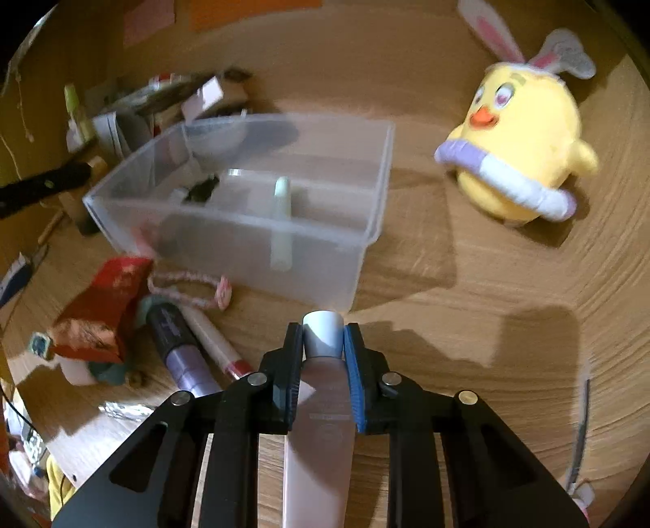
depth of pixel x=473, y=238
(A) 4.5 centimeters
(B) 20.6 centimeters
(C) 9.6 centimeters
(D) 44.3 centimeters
(B)

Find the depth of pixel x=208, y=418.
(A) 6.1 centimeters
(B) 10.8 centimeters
(A)

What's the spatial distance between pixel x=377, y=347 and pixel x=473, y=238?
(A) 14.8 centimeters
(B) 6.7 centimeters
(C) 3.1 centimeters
(A)

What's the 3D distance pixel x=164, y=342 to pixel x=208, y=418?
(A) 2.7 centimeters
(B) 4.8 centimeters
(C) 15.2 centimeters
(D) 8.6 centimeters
(D)

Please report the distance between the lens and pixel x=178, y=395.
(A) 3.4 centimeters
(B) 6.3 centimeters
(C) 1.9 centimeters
(B)

